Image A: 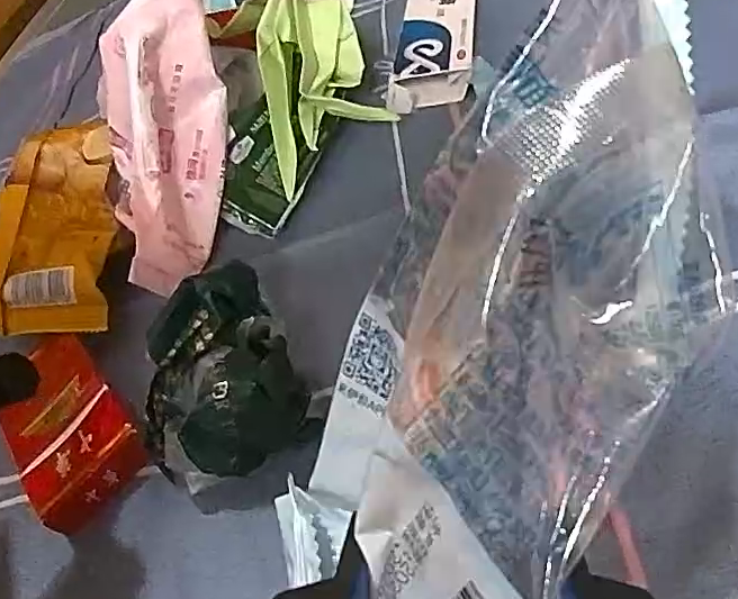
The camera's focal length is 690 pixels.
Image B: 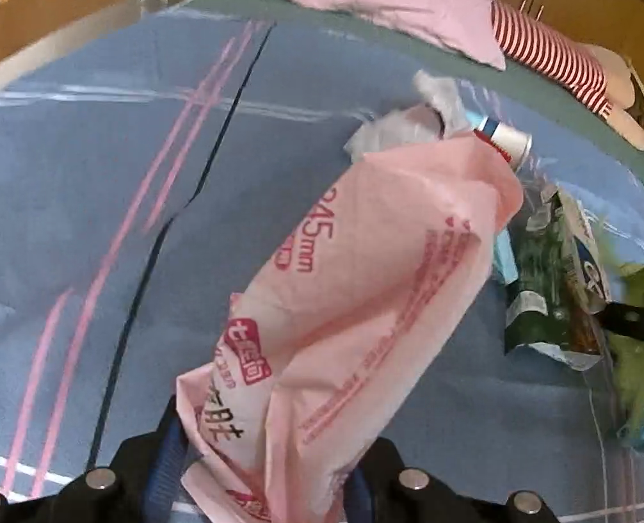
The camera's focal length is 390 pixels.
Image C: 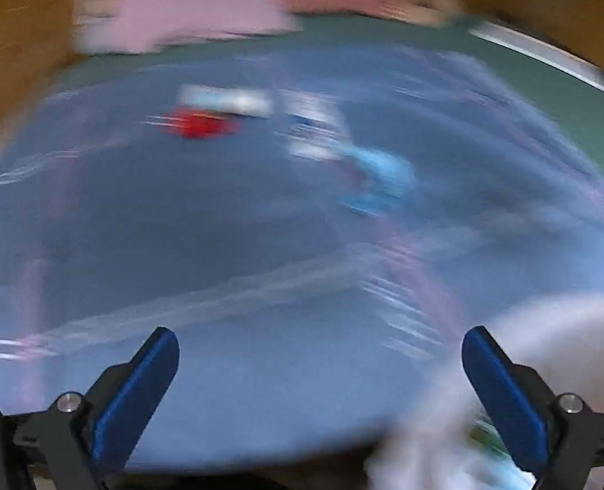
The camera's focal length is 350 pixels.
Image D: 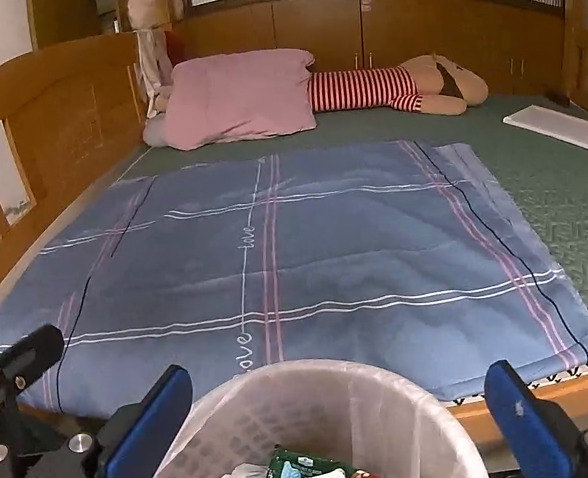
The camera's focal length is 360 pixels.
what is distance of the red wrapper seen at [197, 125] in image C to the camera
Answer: Around 15.4 inches.
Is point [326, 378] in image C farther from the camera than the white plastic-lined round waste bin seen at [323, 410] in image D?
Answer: No.
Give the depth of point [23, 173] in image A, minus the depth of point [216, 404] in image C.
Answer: 4.1 inches.
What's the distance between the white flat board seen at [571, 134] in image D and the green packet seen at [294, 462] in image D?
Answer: Around 48.8 inches.
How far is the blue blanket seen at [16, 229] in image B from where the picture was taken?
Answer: Around 7.1 inches.
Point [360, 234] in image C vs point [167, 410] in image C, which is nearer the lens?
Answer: Point [167, 410] in image C.
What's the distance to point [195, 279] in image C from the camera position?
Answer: Around 10.9 inches.
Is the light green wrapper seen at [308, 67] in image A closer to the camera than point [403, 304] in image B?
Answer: No.
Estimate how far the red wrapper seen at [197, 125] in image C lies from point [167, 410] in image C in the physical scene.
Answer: Around 12.6 inches.
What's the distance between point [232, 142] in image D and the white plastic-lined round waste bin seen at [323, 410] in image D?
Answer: Around 36.1 inches.
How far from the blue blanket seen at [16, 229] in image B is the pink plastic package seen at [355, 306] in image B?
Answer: Around 8.2 inches.
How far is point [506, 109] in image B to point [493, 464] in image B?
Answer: Around 19.3 inches.
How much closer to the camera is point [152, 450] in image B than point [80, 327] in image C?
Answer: 6.4 inches.
